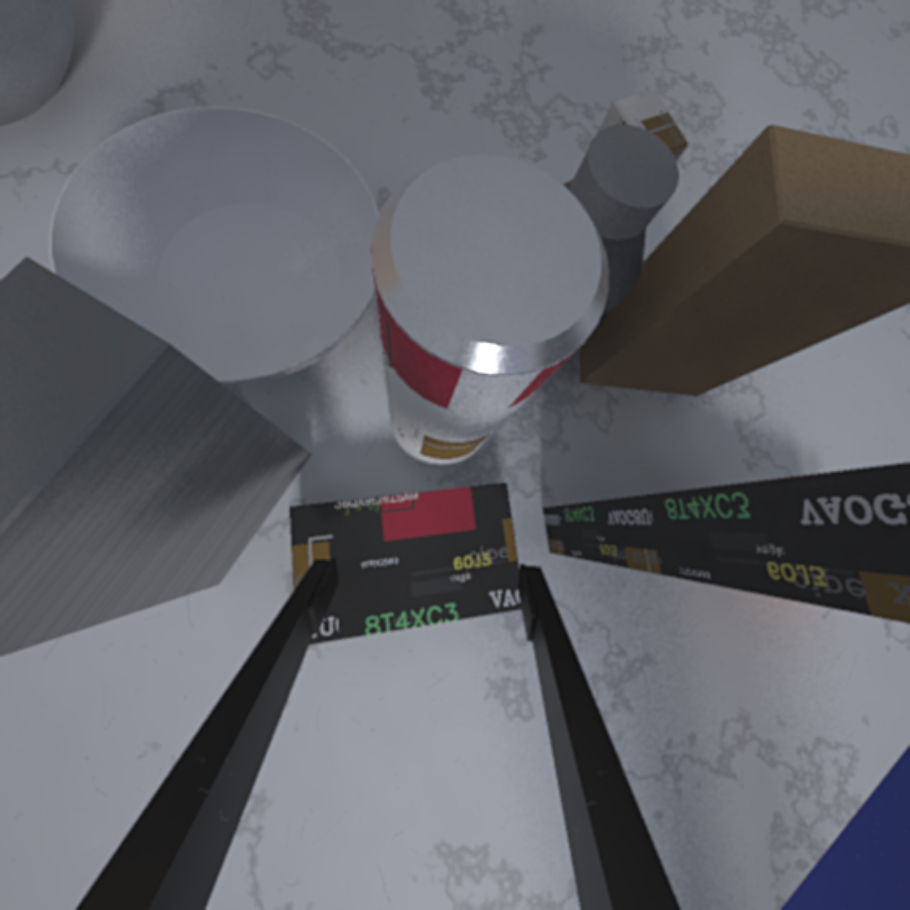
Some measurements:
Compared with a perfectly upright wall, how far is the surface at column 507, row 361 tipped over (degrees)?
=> 45 degrees.
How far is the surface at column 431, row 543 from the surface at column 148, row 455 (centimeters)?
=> 11.4 centimetres.
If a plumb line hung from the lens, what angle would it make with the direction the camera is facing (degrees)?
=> 13 degrees.
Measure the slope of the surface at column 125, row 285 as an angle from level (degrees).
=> 42 degrees.
